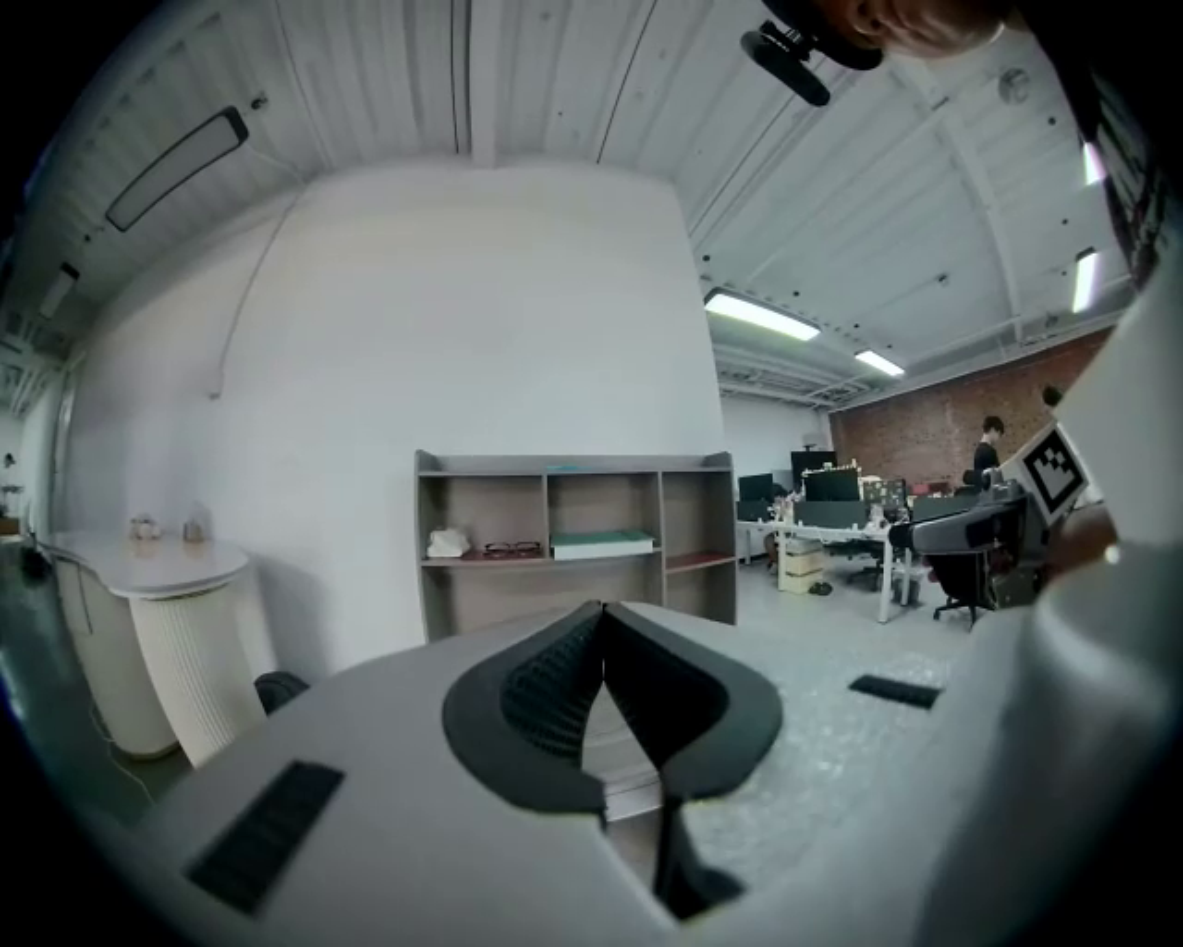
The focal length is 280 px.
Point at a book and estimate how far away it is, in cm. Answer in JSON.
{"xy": [605, 546], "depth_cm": 63.4}
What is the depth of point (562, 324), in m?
0.845
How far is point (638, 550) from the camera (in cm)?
64.8
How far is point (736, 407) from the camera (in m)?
3.868
